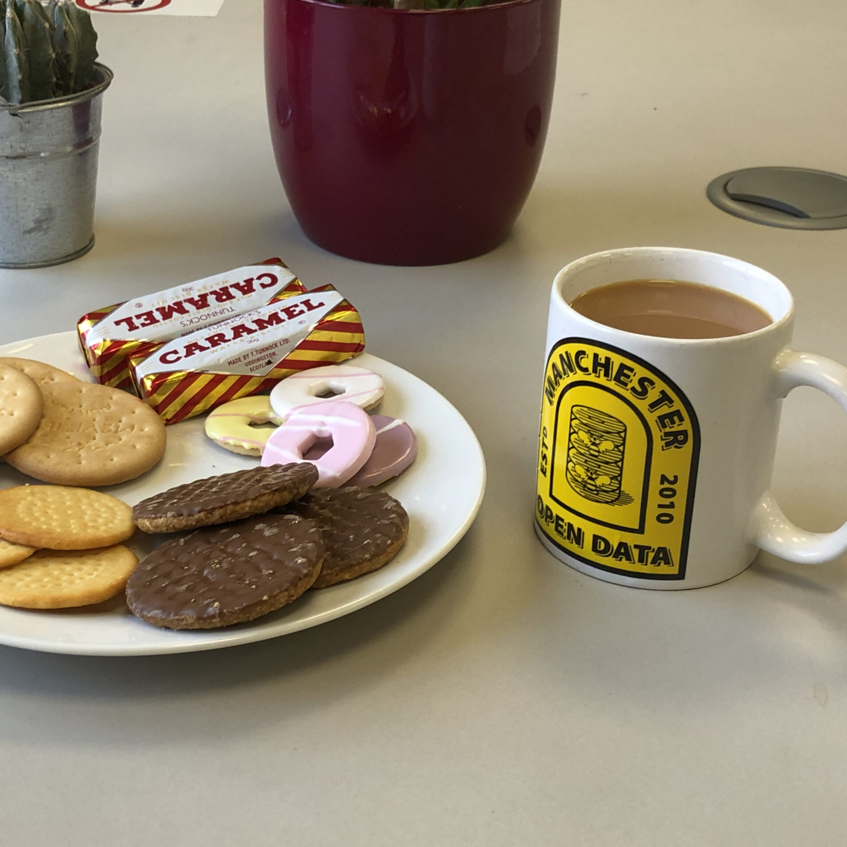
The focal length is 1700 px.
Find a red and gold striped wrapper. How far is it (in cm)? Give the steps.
Position in the image: (240, 356)
Edges: (140, 394), (357, 315)
Size in the image = sqrt((357 - 140)^2 + (394 - 315)^2) = 231 px
Physical size ≈ 9.1 cm
Distance = focal length * physical size / size in the image = 1700 * 9.1 / 231 = 67.0 cm
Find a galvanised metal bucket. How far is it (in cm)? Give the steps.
Position in the image: (21, 175)
Edges: (1, 99), (41, 265)
Size in the image = sqrt((41 - 1)^2 + (265 - 99)^2) = 171 px
Physical size ≈ 8.0 cm
Distance = focal length * physical size / size in the image = 1700 * 8.0 / 171 = 79.5 cm
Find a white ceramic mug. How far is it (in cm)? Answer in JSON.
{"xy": [685, 434], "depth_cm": 53.9}
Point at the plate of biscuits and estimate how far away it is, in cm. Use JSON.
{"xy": [143, 504], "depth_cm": 57.7}
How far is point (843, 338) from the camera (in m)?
0.740
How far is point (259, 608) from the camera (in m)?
0.523
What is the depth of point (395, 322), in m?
0.767
